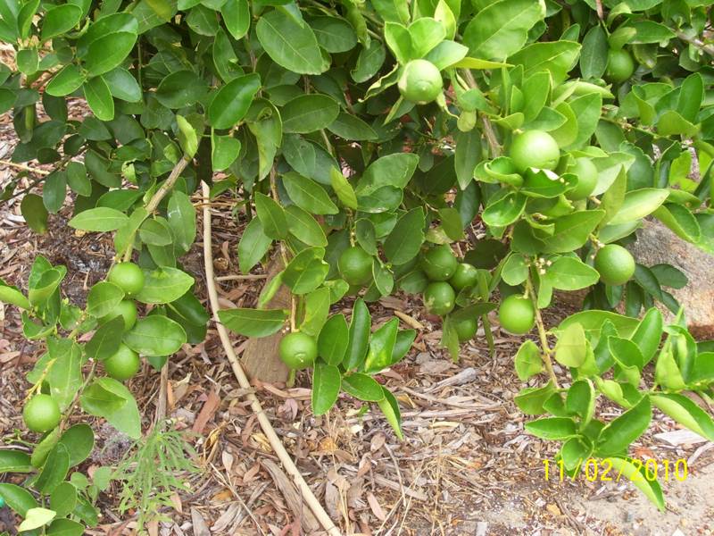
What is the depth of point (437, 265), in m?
1.698
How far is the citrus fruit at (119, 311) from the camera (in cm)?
172.0
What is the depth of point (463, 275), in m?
1.840
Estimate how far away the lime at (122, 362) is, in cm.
164.0
